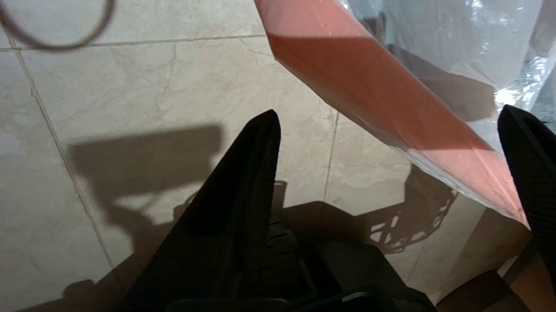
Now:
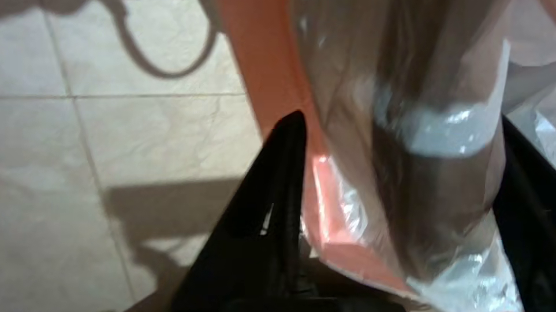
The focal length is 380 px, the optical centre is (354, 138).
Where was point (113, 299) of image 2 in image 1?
[88, 267]
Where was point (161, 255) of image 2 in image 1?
[134, 214]
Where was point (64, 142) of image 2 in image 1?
[14, 100]
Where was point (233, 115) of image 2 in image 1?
[191, 61]
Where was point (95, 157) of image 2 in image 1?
[51, 115]
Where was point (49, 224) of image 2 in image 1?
[9, 192]
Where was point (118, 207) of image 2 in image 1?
[82, 166]
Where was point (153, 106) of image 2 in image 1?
[106, 56]
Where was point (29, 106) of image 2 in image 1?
out of view
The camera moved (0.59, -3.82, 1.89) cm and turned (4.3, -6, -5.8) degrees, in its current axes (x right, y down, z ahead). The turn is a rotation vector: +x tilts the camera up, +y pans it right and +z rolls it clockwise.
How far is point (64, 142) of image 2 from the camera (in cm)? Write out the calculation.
In image 1: (14, 100)
Lens distortion: small
With the camera's turn undone = (14, 100) rotated by (-4.3, 6, 5.8) degrees = (85, 101)
Disparity in y = 101 - 142 = -41 px
Pixels from centre = 101 - 138 = -37 px
Depth = (focal length * move down - pixels from centre * move ahead) / disparity = (380 * (-3.82) - (-37) * 1.89) / (-41) = (-1451.6 - (-69.93)) / (-41) = -1381.67 / (-41) = 33.7 cm
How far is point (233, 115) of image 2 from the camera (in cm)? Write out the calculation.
In image 1: (191, 61)
Lens distortion: small
With the camera's turn undone = (191, 61) rotated by (-4.3, 6, 5.8) degrees = (245, 79)
Disparity in y = 79 - 115 = -36 px
Pixels from centre = 79 - 138 = -59 px
Depth = (focal length * move down - pixels from centre * move ahead) / disparity = (380 * (-3.82) - (-59) * 1.89) / (-36) = (-1451.6 - (-111.51)) / (-36) = -1340.09 / (-36) = 37.2 cm
